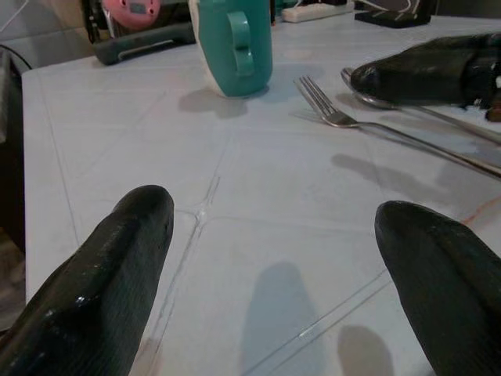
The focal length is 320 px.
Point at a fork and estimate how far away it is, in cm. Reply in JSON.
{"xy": [376, 124], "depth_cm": 25.5}
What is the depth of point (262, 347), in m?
0.123
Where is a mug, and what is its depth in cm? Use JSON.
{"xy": [232, 44], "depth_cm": 28.2}
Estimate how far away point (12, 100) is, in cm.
45.9
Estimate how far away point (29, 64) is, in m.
0.810
